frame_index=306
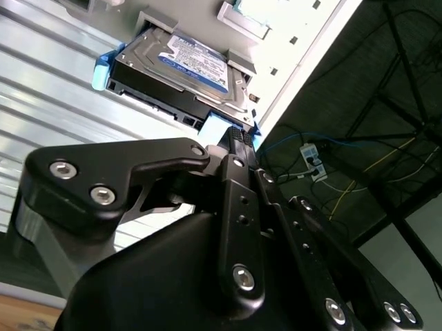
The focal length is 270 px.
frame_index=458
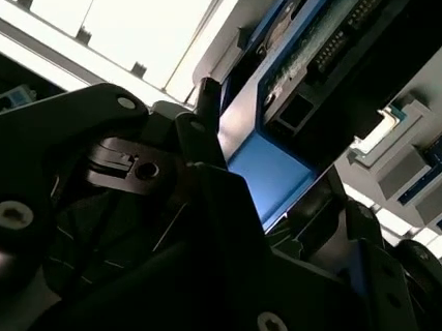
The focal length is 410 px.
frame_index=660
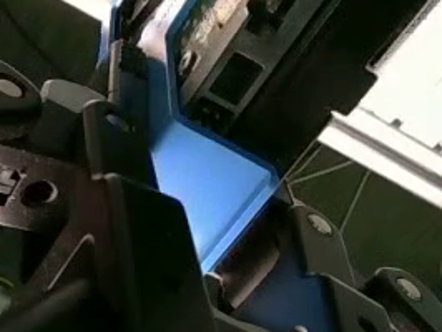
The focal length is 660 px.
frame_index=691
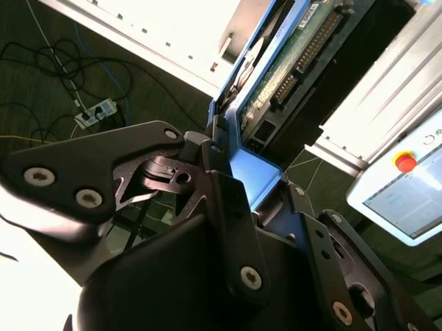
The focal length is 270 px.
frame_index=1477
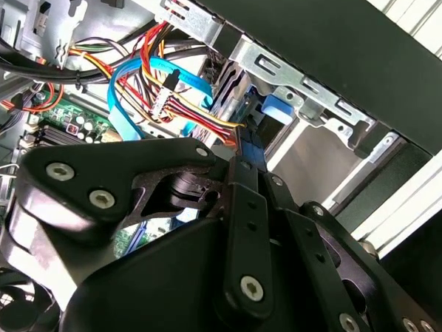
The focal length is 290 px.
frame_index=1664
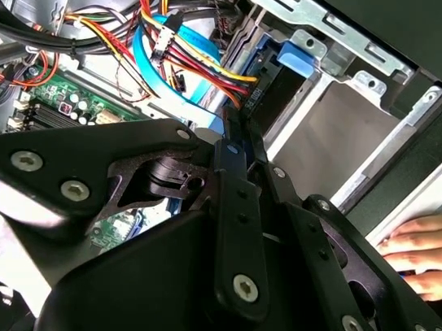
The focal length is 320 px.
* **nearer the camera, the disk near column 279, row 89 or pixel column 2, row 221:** pixel column 2, row 221
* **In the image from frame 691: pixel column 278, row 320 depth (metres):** 0.07
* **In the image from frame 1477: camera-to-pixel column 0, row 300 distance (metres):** 0.34
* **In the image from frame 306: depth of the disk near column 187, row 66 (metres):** 0.22
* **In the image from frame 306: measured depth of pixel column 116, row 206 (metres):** 0.07
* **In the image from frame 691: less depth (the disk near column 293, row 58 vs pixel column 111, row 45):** disk near column 293, row 58
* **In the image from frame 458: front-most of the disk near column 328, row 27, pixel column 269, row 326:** pixel column 269, row 326
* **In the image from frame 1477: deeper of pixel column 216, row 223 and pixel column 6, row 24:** pixel column 6, row 24
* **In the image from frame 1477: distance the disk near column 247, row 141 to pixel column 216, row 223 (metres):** 0.07
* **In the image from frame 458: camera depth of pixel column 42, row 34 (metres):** 0.26
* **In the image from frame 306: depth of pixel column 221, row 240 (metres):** 0.07
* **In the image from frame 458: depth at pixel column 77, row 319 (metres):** 0.06
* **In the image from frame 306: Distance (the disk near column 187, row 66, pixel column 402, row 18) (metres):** 1.17
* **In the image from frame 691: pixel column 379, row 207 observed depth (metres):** 0.53
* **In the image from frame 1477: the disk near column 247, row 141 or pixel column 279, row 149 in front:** disk near column 247, row 141
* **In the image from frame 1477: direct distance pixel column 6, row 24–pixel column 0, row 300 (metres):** 0.30
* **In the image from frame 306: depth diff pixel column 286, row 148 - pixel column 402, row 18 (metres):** 0.33
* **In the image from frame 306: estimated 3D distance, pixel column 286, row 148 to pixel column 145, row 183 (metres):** 1.30
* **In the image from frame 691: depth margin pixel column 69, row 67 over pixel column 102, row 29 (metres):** 0.86
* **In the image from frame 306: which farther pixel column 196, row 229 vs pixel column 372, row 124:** pixel column 372, row 124
